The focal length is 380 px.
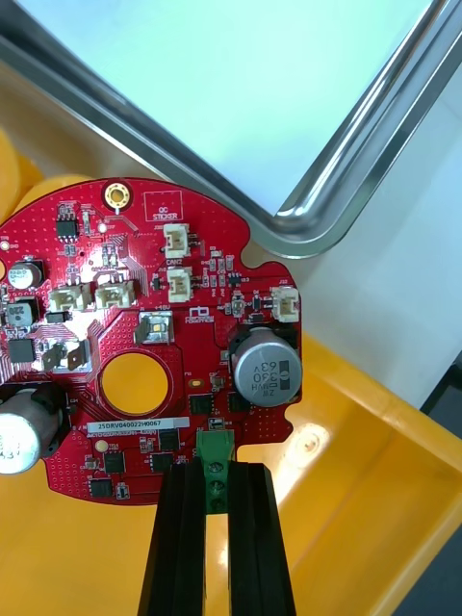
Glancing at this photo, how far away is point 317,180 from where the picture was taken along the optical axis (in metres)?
0.25

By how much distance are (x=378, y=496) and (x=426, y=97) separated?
0.27 m

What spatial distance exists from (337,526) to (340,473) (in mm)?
42

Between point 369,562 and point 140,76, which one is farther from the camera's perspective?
point 369,562

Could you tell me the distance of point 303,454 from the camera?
0.916ft

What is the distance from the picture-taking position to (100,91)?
217 mm

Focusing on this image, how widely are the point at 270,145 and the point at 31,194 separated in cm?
14.6

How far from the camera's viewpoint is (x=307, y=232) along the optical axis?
9.06 inches

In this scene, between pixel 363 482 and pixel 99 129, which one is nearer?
pixel 99 129

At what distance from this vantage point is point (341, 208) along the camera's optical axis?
226mm

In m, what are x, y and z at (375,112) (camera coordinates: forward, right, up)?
(0.244, 0.101, 0.122)

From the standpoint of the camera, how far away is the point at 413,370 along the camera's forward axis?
28.6 cm

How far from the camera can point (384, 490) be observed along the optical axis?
10.67 inches

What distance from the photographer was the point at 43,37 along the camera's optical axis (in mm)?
208

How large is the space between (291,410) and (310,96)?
212mm

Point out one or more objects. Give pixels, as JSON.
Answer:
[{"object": "small green terminal block", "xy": [217, 448]}, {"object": "round red circuit board", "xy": [144, 337]}]

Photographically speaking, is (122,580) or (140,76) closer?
(140,76)

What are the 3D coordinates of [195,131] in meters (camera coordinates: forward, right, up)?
(0.230, -0.016, 0.102)
